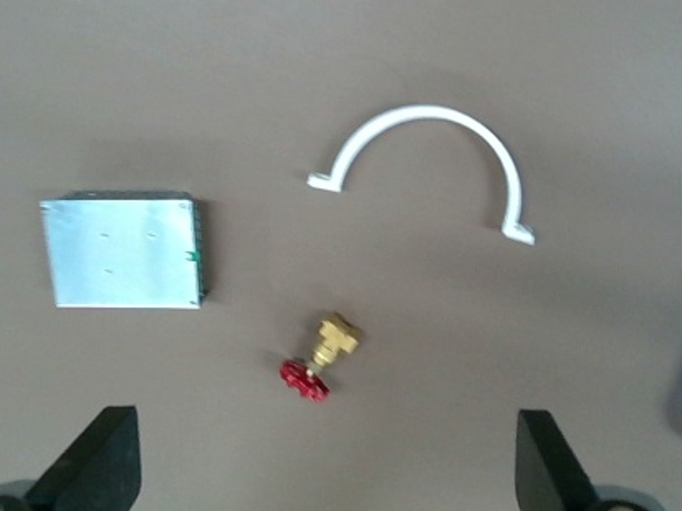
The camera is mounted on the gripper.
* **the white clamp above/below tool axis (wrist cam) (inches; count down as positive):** -3.7
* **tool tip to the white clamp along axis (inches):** 15.2
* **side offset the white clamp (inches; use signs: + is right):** 0.8
